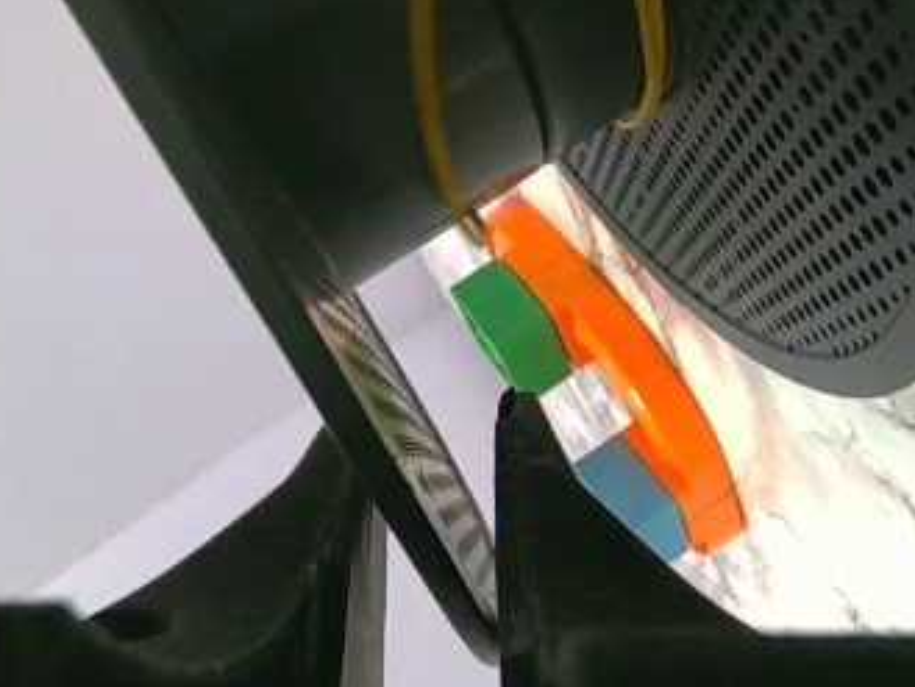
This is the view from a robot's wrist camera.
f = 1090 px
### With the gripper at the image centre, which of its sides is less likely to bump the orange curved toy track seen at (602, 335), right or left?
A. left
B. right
A

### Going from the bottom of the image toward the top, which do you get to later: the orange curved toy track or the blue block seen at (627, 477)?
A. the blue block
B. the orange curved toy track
B

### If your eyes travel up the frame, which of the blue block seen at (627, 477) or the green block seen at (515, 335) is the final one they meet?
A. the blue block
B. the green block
B

